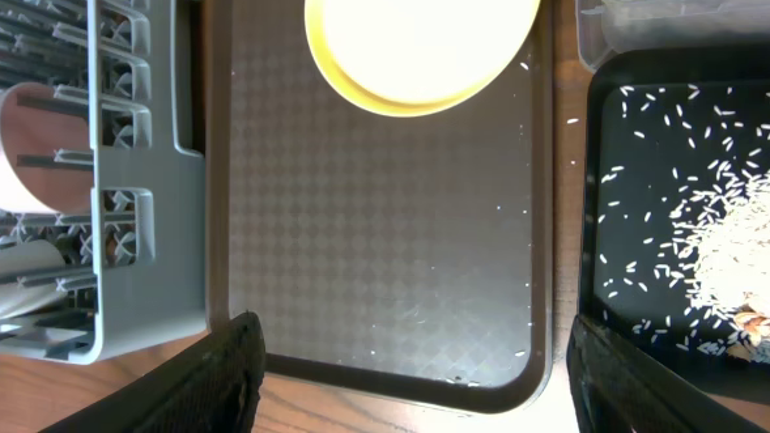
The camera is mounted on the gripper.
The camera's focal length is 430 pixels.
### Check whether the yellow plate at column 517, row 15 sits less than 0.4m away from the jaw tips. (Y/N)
Y

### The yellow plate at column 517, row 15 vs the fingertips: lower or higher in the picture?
higher

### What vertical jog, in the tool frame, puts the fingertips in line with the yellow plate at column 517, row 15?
up by 0.064m

